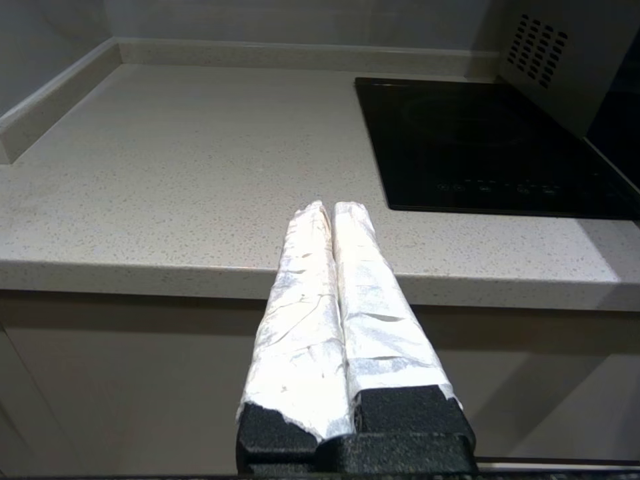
For the log: distance between pixel (248, 164) and pixel (141, 105)? Answer in inches. Round it. Don't use digits. Ten inches.
Pixel (248, 164) — depth? Answer in inches. Round it. Don't use digits. Twenty-two inches.
Depth of pixel (115, 35) from the viewer? Answer in inches. Round it. Don't use digits. Thirty-two inches.
How far back from the lens is pixel (141, 105)? Answer in inches. Round it. Don't use digits. Twenty-six inches.
